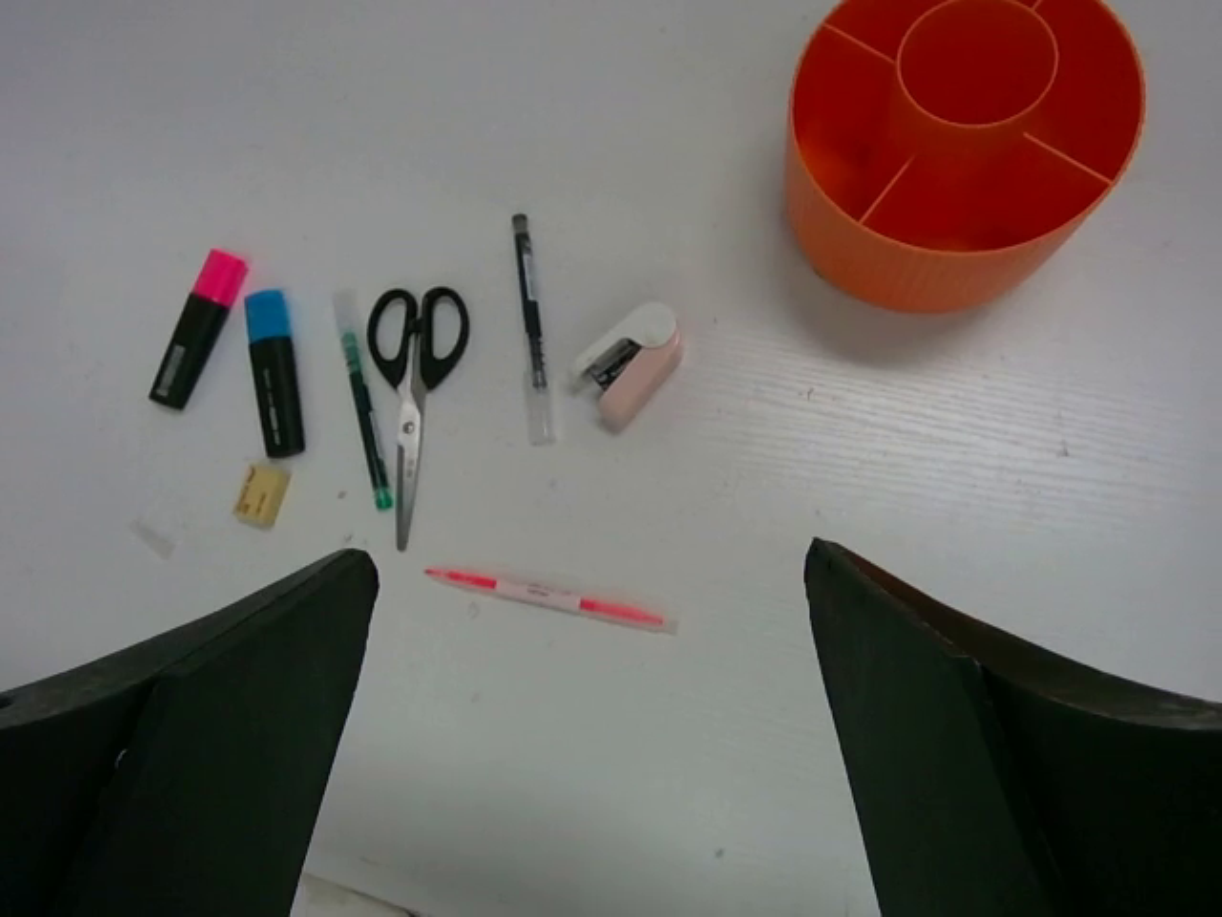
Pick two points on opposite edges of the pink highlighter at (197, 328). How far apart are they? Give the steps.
Actual size ~ 10.3 cm
Edges: (162, 403), (232, 254)
Size in the image = sqrt((232 - 162)**2 + (403 - 254)**2) = 165 px
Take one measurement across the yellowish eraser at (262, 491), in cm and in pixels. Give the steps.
Actual size ~ 3.7 cm
Edges: (252, 525), (271, 465)
Size in the image = sqrt((271 - 252)**2 + (525 - 465)**2) = 63 px
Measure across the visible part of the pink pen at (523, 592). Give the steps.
Actual size ~ 14.1 cm
Edges: (426, 571), (671, 624)
Size in the image = sqrt((671 - 426)**2 + (624 - 571)**2) = 251 px
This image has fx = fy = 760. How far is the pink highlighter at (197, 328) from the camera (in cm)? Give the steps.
Depth = focal length * actual size / size in the image = 760 * 10.3 / 165 = 47.4 cm
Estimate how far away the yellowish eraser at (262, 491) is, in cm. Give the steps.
Depth = focal length * actual size / size in the image = 760 * 3.7 / 63 = 44.6 cm
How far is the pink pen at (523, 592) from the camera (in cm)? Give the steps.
Depth = focal length * actual size / size in the image = 760 * 14.1 / 251 = 42.7 cm
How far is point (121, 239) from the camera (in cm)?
51.1
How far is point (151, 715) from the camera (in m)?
0.079
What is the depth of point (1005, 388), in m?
0.395
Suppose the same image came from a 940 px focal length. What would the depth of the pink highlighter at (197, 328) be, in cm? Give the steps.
Depth = focal length * actual size / size in the image = 940 * 10.3 / 165 = 58.7 cm
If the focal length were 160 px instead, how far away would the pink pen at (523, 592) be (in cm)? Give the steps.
Depth = focal length * actual size / size in the image = 160 * 14.1 / 251 = 9.0 cm
